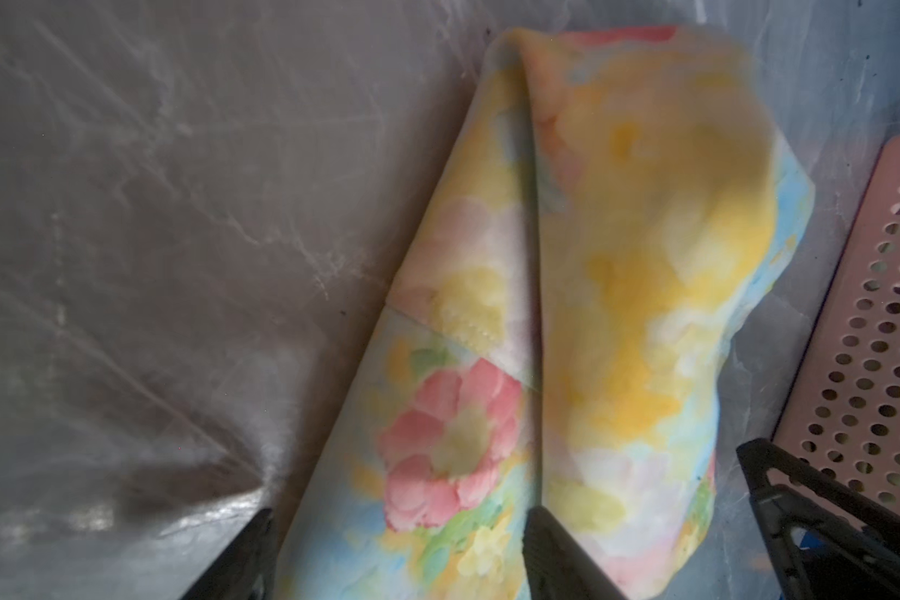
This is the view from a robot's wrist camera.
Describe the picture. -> A folded piece of floral fabric in yellow, blue and pink lies on a grey marbled surface, with a pink perforated plastic item to the right and black gripper parts along the bottom.
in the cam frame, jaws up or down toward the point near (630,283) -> Up.
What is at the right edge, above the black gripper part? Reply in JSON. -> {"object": "pink plastic item with rows of round holes"}
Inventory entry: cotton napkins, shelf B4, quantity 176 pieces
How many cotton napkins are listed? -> The entry lists 176 pieces.
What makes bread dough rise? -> Yeast
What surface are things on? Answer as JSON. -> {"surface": "shiny grey marbled surface"}
